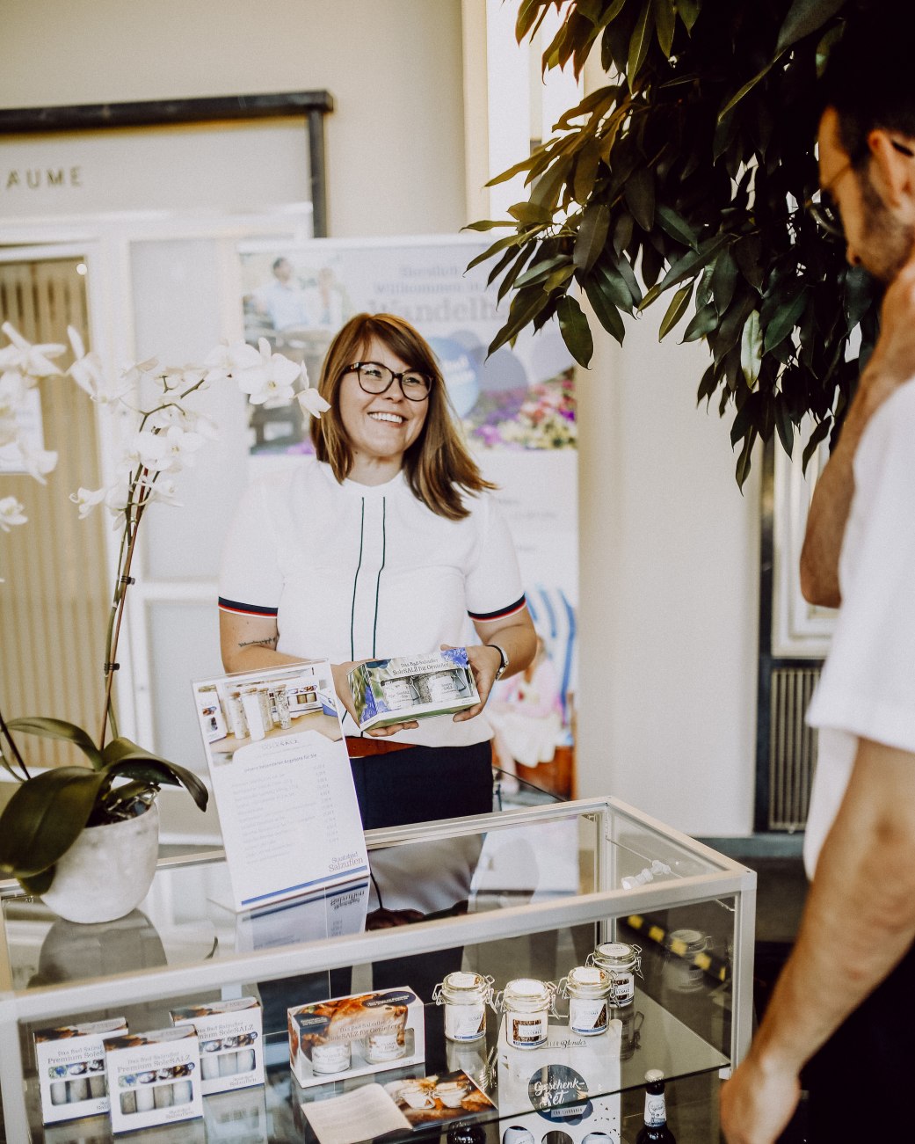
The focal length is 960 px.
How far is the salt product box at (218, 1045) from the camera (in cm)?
110.0
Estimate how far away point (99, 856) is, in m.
1.104
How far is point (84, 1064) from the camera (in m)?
1.043
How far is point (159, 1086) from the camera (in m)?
1.056
